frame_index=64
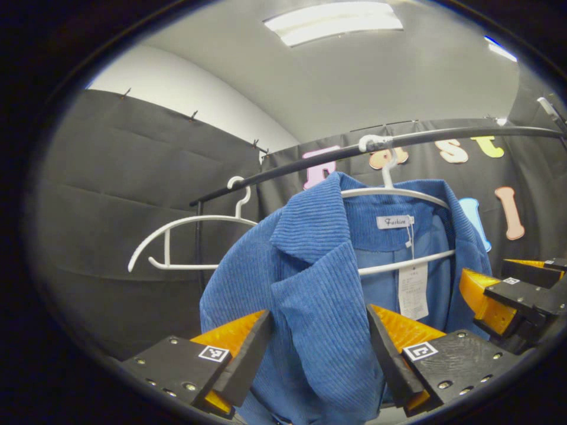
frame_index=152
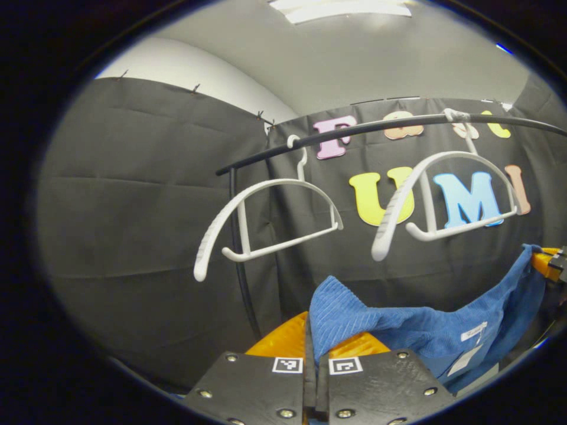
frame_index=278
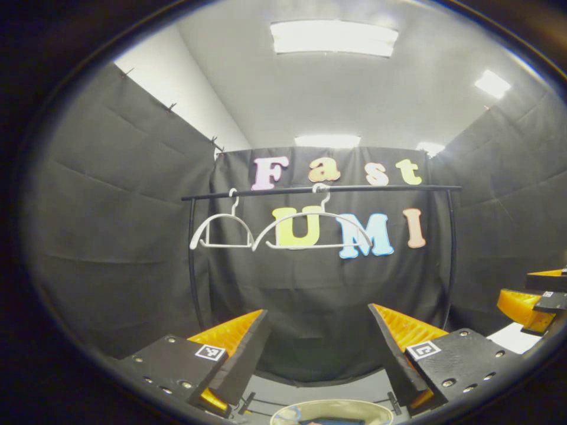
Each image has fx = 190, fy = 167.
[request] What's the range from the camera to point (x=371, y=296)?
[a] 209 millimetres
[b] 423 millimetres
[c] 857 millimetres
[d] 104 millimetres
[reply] [c] 857 millimetres
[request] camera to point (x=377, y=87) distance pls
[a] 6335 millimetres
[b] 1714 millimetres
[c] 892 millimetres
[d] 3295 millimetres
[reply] [b] 1714 millimetres
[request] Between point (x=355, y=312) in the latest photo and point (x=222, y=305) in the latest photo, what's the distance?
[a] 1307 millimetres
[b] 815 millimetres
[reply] [b] 815 millimetres
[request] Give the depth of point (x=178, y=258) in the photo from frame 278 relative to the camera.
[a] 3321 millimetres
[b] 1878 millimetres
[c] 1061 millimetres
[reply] [c] 1061 millimetres
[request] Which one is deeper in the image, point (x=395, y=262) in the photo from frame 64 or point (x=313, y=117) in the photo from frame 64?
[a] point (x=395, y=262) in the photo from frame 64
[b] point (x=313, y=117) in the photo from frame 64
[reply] [b] point (x=313, y=117) in the photo from frame 64
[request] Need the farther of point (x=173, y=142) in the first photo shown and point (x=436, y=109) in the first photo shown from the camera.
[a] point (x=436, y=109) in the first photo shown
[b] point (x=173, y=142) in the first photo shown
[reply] [a] point (x=436, y=109) in the first photo shown
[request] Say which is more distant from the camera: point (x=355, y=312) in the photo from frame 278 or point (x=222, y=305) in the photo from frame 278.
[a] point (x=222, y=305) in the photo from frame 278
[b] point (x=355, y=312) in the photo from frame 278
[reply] [a] point (x=222, y=305) in the photo from frame 278
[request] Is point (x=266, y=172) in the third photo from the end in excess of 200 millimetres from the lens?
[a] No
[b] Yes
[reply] [b] Yes
